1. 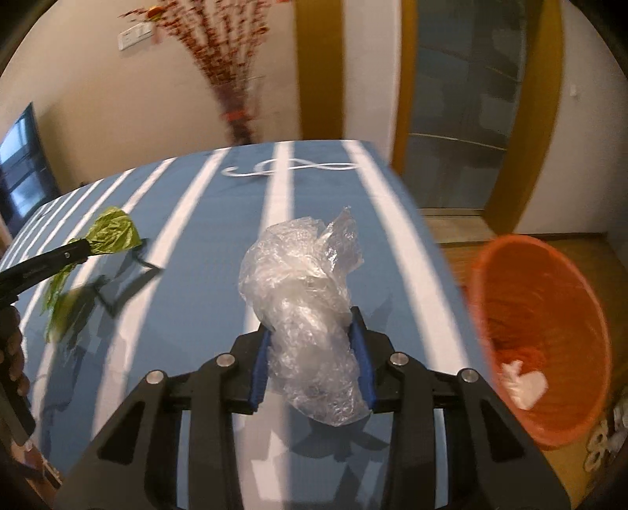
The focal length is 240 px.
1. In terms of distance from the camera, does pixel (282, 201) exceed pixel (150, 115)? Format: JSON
{"value": false}
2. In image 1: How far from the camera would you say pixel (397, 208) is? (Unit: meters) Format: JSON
{"value_m": 0.273}
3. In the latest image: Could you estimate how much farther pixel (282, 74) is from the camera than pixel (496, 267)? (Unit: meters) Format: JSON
{"value_m": 0.371}
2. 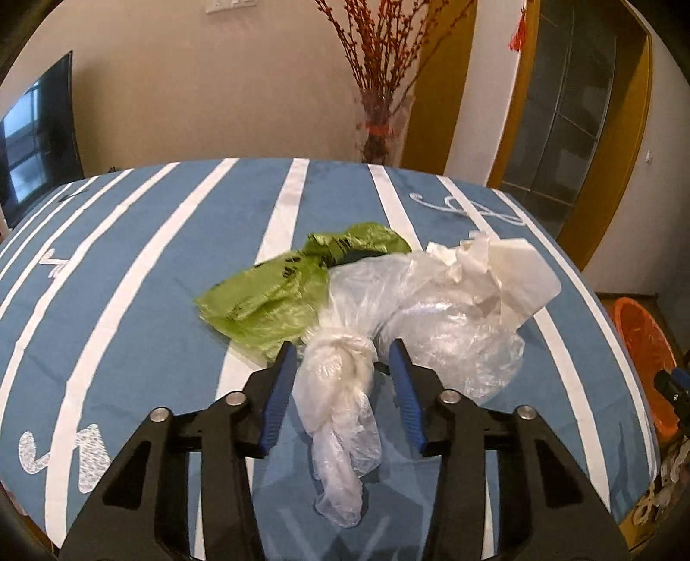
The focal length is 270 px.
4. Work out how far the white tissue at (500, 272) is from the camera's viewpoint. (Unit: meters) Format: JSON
{"value_m": 0.166}
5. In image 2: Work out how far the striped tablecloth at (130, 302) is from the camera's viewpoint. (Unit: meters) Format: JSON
{"value_m": 0.167}
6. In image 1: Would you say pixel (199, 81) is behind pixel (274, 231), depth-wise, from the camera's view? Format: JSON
{"value": true}
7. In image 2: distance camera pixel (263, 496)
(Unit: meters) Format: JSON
{"value_m": 0.095}
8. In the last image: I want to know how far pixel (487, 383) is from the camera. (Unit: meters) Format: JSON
{"value_m": 0.113}
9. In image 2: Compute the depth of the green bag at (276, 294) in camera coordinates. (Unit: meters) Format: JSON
{"value_m": 0.170}
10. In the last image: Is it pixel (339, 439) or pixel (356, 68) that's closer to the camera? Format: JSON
{"value": "pixel (339, 439)"}
